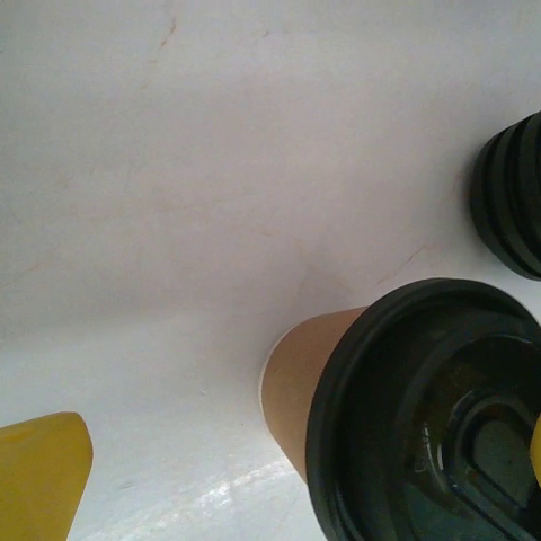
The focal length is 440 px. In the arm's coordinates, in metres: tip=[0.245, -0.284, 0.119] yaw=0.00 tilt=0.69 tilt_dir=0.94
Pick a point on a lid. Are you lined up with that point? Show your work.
Lid: at (437, 428)
Going straight down, the gripper lands at: (204, 375)
Gap right in the image: about 0.032 m
Gap up in the image: about -0.002 m
Image right, in the arm's axes = (cos(yaw), sin(yaw)) = (cos(0.00), sin(0.00)) = (1.000, 0.000)
Image up, in the arm's axes = (-sin(yaw), cos(yaw)) = (0.000, 1.000)
Move = gap right * image right + gap up * image up = 0.032 * (1.000, 0.000) + (-0.002) * (0.000, 1.000) = (0.032, -0.002) m
Goal = tip + move = (0.245, -0.284) + (0.032, -0.002) = (0.277, -0.286) m
Length of the move = sqrt(0.032^2 + (-0.002)^2) = 0.032 m
Lined up (within 0.02 m)? 0.032 >= 0.02, so no
